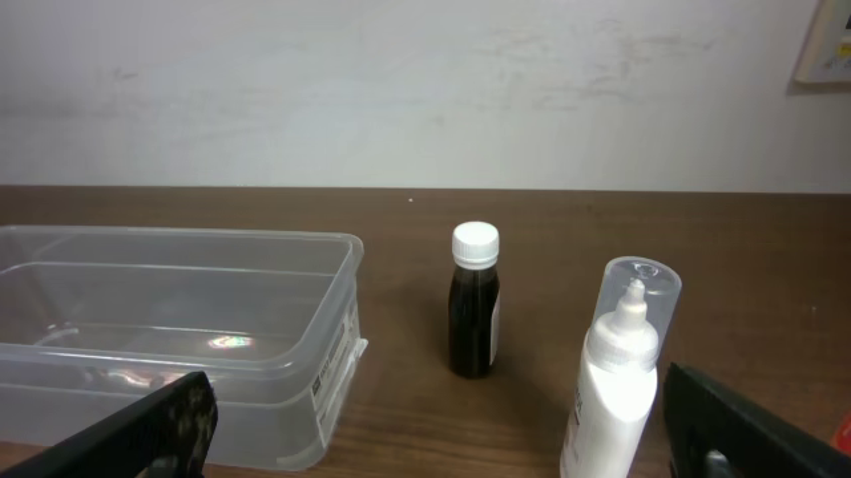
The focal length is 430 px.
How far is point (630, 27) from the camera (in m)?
0.509
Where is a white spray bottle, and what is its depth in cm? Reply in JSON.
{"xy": [640, 291], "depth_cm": 17.4}
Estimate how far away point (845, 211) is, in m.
0.517
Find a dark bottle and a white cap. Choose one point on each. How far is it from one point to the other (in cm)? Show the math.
Dark bottle: pixel (474, 291), depth ≈ 28.4 cm
White cap: pixel (476, 234), depth ≈ 27.7 cm
Difference across the image ≈ 3.7 cm
Depth difference = 28.4 − 27.7 = 0.7 cm
Total distance = √(difference across the image² + depth difference²) = √(3.7² + 0.7²) = 3.8 cm
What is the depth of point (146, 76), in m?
0.619
